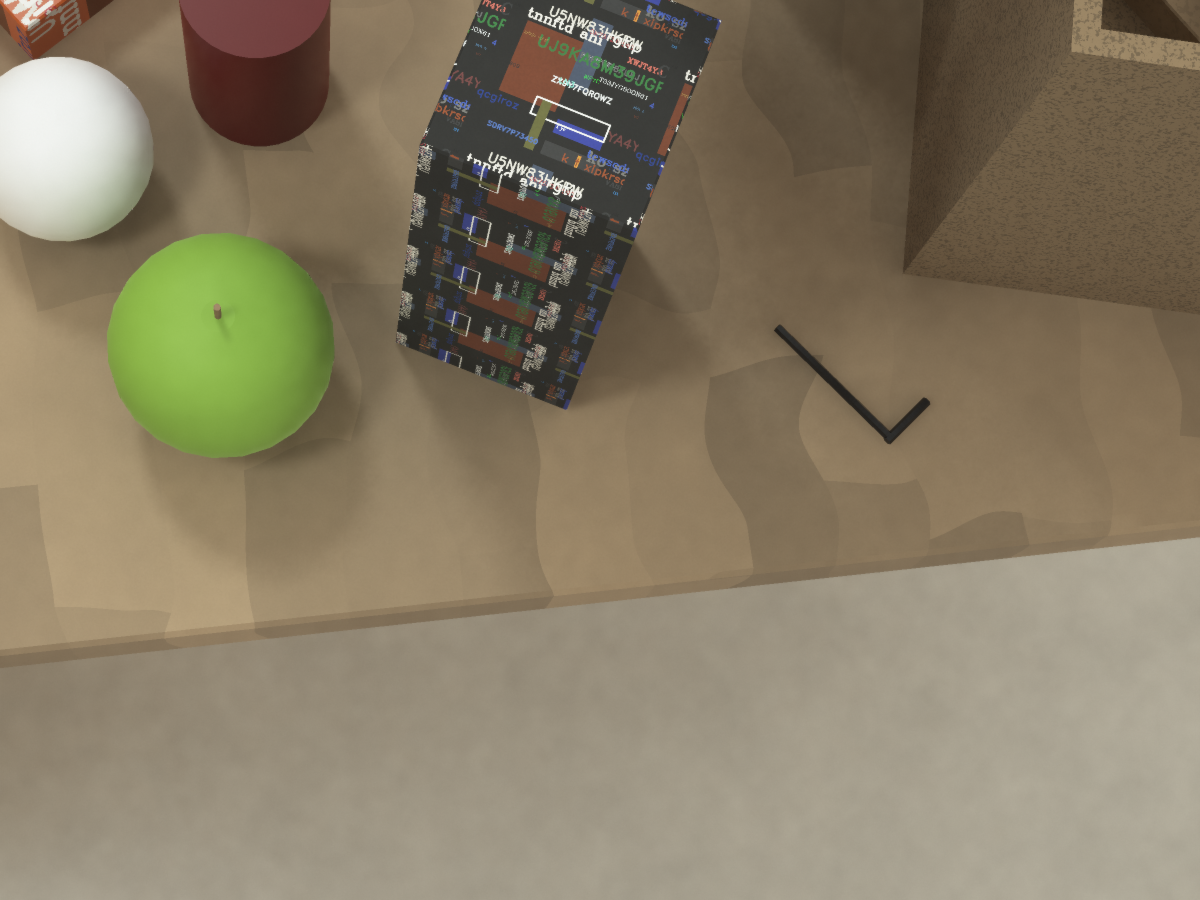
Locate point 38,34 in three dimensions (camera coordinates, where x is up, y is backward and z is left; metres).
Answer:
(0.156, -0.922, 0.210)

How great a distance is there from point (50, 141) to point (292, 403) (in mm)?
125

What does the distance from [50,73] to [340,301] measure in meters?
0.136

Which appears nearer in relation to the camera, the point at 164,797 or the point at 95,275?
the point at 95,275

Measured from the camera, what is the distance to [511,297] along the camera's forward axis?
2.720 ft

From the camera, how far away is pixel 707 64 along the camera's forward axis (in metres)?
0.971

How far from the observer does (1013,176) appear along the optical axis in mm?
850

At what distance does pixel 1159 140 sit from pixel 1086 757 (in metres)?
1.111

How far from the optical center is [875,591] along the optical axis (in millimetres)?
1863

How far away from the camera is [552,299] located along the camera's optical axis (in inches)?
32.10

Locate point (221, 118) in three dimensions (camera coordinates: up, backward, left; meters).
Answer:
(0.124, -0.923, 0.142)

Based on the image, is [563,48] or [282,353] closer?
[563,48]

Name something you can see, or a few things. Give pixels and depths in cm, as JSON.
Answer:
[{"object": "ball", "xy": [70, 149], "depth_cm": 86.7}, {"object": "box", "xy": [542, 181], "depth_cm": 72.9}]

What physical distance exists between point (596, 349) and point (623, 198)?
0.692 feet

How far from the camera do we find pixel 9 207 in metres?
0.878

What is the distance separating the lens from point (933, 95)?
0.945 metres

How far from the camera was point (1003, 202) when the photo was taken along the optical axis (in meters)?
0.875

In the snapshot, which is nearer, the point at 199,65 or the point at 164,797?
the point at 199,65
